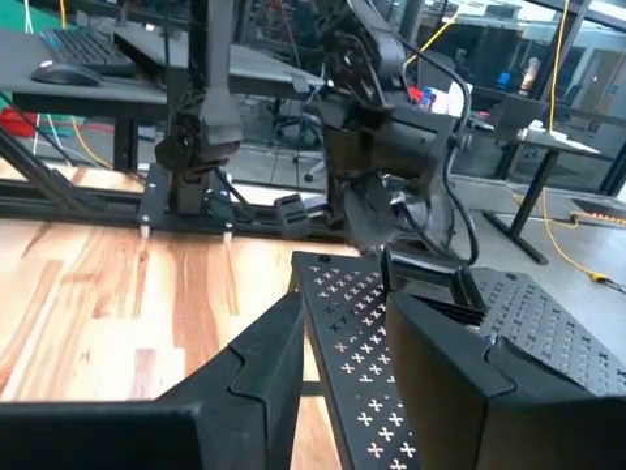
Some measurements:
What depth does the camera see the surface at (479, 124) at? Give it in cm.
about 244 cm
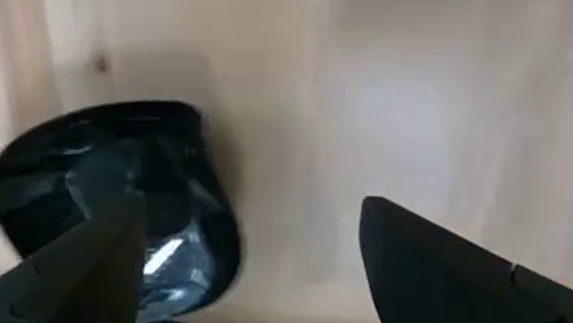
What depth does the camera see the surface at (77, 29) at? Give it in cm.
about 16 cm
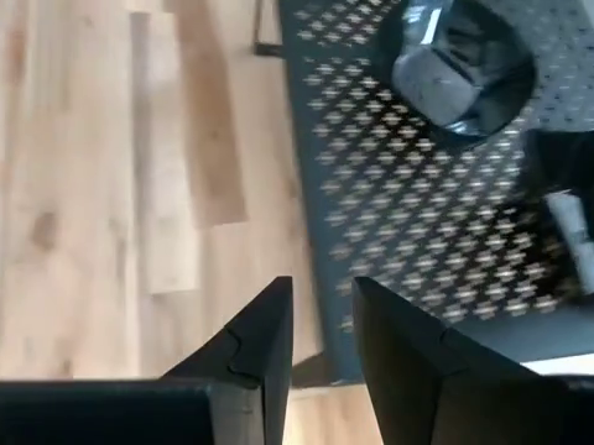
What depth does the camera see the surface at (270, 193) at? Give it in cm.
about 34 cm
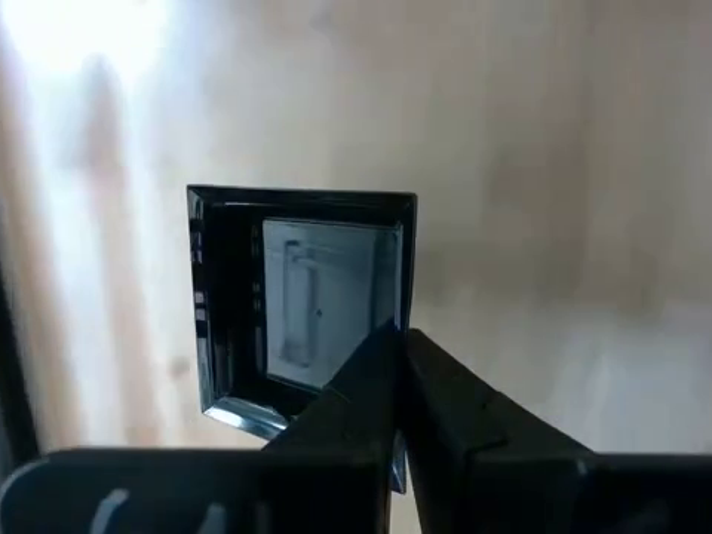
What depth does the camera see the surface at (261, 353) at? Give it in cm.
about 14 cm
